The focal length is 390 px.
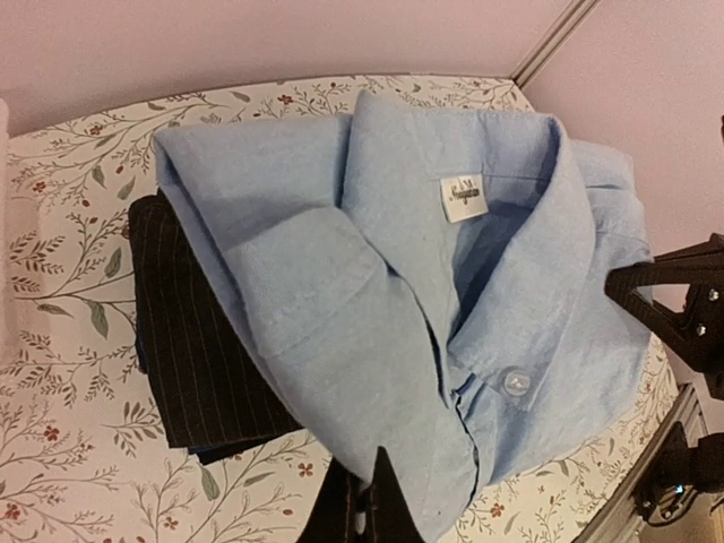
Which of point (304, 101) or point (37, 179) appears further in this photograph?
point (304, 101)

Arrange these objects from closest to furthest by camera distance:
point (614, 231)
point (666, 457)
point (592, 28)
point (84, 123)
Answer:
point (614, 231)
point (84, 123)
point (666, 457)
point (592, 28)

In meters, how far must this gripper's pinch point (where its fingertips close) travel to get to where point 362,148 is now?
0.093

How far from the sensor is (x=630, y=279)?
17.8cm

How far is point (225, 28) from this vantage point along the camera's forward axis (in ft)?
1.205

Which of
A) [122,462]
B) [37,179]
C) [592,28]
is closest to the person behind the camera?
[122,462]

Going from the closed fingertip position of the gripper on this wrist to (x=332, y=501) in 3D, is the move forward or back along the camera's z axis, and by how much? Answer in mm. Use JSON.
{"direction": "back", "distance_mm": 27}

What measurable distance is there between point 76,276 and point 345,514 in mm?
349

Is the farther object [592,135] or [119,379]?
[592,135]

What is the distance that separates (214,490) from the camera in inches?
10.62

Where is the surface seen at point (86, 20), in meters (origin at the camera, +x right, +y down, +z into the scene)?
(-0.272, -0.245, 0.264)

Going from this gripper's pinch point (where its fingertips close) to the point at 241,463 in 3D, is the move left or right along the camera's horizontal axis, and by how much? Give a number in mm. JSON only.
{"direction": "left", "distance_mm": 99}

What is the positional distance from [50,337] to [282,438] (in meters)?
0.229

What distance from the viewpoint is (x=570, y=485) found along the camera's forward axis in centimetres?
37.8

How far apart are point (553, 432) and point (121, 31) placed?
0.499m

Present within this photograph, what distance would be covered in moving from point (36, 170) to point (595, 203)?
49.8cm

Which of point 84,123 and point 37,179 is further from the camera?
point 84,123

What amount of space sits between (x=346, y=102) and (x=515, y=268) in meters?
0.413

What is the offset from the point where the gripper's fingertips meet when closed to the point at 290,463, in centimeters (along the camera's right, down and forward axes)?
(-5.9, 11.8, 20.7)

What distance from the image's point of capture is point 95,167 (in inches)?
13.26

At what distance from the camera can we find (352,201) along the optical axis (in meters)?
0.116

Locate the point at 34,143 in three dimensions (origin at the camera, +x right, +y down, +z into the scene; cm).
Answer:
(-37.0, -14.1, 31.7)

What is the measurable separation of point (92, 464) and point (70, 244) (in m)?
0.203

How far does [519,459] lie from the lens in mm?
164

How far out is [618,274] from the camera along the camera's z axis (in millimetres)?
181

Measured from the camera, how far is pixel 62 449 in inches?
9.22

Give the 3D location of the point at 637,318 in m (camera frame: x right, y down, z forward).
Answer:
(0.159, 0.030, 0.180)
